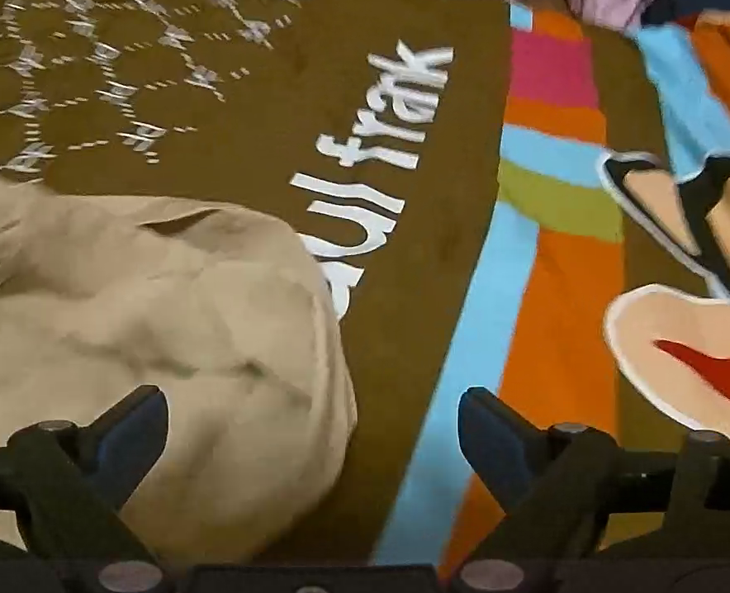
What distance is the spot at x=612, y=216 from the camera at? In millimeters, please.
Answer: Roughly 395 mm
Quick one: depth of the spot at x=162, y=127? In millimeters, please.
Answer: Roughly 408 mm
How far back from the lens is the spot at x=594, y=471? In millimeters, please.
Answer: Roughly 82 mm
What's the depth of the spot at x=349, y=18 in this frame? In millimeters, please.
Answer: Roughly 572 mm
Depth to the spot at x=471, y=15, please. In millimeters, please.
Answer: Roughly 612 mm
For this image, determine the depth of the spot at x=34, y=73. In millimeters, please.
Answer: Roughly 443 mm
